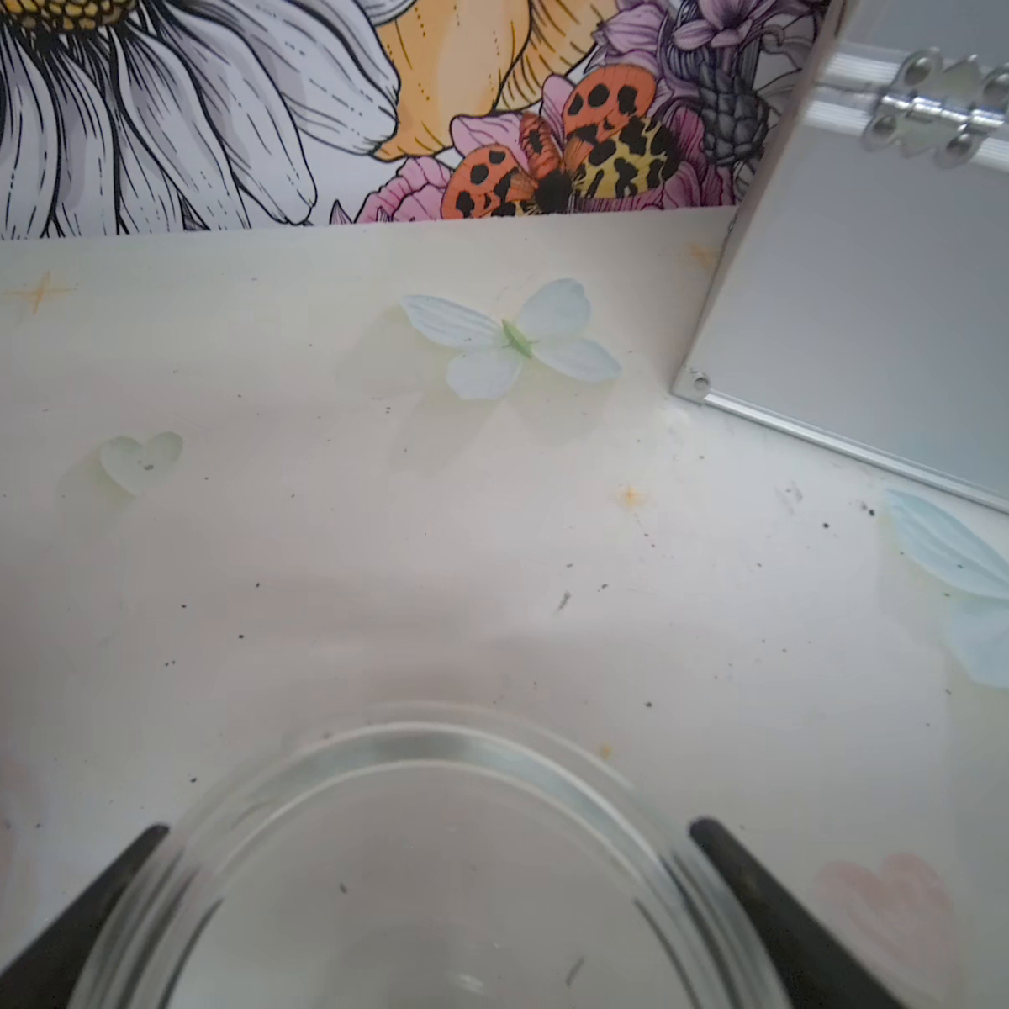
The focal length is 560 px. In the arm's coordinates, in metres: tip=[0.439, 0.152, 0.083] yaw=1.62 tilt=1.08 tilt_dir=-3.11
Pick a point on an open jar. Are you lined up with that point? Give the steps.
Open jar: at (421, 917)
Going straight down, the gripper lands at: (425, 892)
Gap right in the picture ~ -0.001 m
Gap up in the picture ~ -0.006 m
Picture right, in the arm's axes = (cos(yaw), sin(yaw)) = (cos(1.62), sin(1.62)) = (-0.049, 0.999)
Picture up, in the arm's axes = (-sin(yaw), cos(yaw)) = (-0.999, -0.049)
Move = gap right * picture right + gap up * picture up = -0.001 * (-0.049, 0.999) + (-0.006) * (-0.999, -0.049) = (0.006, -0.001) m
New position = tip + move = (0.439, 0.152) + (0.006, -0.001) = (0.445, 0.151) m
Distance to move = sqrt(0.006**2 + (-0.001)**2) = 0.006 m
Lined up (within 0.02 m)? 0.006 < 0.02, so yes
